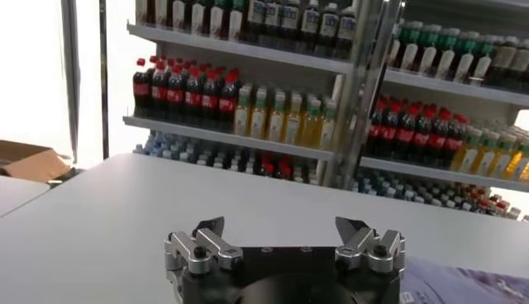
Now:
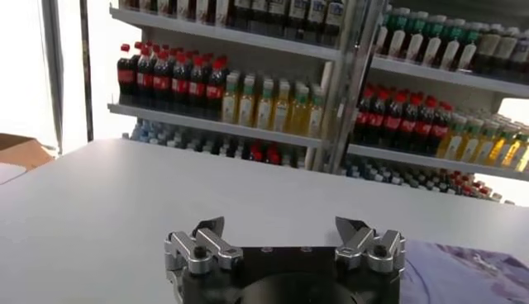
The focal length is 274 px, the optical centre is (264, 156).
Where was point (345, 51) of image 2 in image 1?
[357, 64]
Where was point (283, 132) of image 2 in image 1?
[294, 144]
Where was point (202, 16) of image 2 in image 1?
[216, 31]
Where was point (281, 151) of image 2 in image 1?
[292, 163]
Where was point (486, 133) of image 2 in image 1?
[503, 146]
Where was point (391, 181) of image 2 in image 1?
[404, 194]
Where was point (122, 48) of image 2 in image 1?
[138, 62]
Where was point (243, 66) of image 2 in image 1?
[255, 79]
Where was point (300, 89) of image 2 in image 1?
[312, 102]
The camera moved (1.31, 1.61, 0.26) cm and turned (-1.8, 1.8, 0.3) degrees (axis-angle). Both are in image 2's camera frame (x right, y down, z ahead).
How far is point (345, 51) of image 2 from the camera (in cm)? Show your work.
Match in image 1: (357, 64)
Lens distortion: small
Without the rotation = (357, 64) rotated by (1.8, -1.8, -0.3) degrees = (348, 55)
Shift in y = 55 − 51 = 4 px, too small to triangulate
Depth by eye ≈ 105.0 cm
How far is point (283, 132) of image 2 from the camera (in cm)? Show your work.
Match in image 1: (294, 144)
Lens distortion: small
Without the rotation = (294, 144) rotated by (1.8, -1.8, -0.3) degrees = (285, 135)
Shift in y = 135 − 132 = 3 px, too small to triangulate
Depth by eye ≈ 115.5 cm
